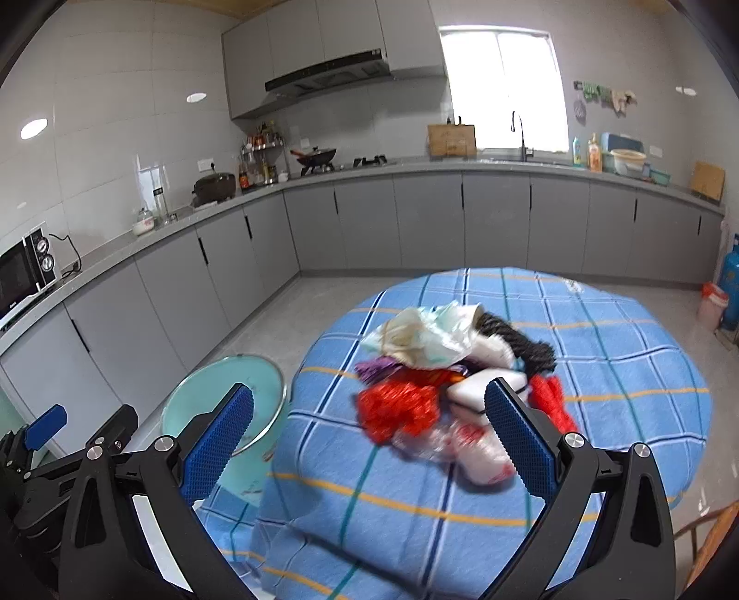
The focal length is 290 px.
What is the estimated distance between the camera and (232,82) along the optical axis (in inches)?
67.95

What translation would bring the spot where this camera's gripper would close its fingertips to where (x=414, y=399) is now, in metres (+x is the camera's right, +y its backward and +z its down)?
(0.042, -0.113, 0.050)

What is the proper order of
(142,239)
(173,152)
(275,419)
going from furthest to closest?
(173,152)
(142,239)
(275,419)

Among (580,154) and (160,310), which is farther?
(580,154)

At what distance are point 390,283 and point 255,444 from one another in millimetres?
1731

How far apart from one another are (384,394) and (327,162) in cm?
208.3

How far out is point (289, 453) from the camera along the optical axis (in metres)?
0.282

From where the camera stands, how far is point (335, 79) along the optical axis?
1.711 m

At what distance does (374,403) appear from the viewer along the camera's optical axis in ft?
0.898

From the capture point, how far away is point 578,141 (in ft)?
4.804

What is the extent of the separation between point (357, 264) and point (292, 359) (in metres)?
0.939

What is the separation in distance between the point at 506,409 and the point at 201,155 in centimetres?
241.9

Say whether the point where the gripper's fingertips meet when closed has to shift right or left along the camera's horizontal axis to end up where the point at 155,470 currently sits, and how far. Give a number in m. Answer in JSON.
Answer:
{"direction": "left", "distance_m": 0.055}

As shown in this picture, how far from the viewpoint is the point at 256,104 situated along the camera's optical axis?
1807mm

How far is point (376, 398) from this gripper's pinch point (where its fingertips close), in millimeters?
154

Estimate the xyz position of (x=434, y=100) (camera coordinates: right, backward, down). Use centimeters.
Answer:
(53.6, -175.9, -156.8)

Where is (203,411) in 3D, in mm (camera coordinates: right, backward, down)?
(-298, -440, 200)

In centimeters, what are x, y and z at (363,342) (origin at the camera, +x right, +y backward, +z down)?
(-0.2, -34.3, 4.8)

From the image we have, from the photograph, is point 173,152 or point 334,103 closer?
point 173,152

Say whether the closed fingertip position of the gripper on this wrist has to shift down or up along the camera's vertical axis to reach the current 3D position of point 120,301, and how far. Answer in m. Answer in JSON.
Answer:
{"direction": "up", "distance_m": 0.043}

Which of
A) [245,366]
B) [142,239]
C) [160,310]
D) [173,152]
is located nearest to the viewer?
[245,366]

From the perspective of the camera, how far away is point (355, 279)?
6.889ft

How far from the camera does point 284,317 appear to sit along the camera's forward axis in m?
1.765

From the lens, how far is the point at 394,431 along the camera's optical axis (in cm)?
25.9

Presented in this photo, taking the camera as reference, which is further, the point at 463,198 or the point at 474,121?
the point at 474,121

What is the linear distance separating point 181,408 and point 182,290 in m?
1.024

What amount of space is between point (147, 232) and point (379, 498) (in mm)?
1681
